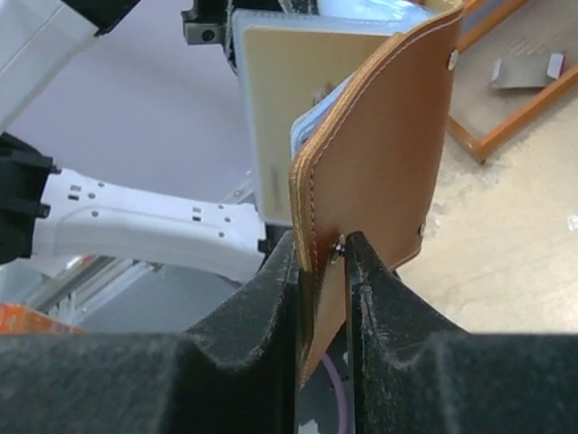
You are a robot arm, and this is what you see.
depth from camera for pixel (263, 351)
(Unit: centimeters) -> approx. 6.8 cm
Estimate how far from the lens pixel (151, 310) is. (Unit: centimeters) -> approx. 81.6 cm
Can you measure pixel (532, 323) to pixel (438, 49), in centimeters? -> approx. 39.3 cm
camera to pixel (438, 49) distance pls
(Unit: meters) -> approx. 0.145 m
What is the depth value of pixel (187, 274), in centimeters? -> approx. 80.7 cm
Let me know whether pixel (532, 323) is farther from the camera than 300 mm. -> yes
